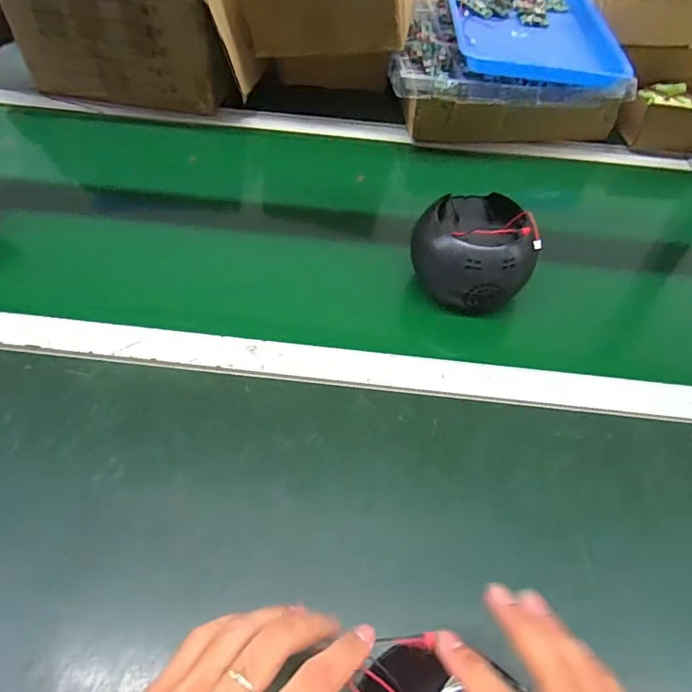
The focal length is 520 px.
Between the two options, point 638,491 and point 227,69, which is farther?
point 227,69

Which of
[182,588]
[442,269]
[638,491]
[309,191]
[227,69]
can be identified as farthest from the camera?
[309,191]

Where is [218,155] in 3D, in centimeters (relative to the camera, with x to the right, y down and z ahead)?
(-21.3, -32.1, 90.6)

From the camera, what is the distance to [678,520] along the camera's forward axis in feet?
1.394

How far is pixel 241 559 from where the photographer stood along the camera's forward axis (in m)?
0.415

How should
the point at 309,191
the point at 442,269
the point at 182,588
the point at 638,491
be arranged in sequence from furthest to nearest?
the point at 309,191 → the point at 442,269 → the point at 638,491 → the point at 182,588

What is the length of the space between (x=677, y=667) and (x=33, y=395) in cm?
57.2

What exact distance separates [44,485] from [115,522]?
71 mm

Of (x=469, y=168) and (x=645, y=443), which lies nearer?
(x=645, y=443)

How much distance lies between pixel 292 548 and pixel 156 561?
4.19 inches

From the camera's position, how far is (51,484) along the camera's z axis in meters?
0.446

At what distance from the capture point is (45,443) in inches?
18.36

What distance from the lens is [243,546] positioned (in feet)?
1.382

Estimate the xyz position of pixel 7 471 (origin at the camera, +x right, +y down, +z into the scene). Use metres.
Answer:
(-0.285, 0.107, 0.451)

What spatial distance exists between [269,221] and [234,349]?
0.473 m

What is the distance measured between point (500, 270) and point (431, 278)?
77mm

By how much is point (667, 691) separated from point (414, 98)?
717mm

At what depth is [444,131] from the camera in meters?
0.771

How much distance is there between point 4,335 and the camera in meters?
0.544

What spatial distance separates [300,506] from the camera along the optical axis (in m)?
0.435

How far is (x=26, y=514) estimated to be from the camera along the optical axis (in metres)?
0.432

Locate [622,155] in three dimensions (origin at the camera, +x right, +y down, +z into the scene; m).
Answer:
(0.429, -0.293, 0.804)

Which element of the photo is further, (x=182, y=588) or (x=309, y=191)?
(x=309, y=191)
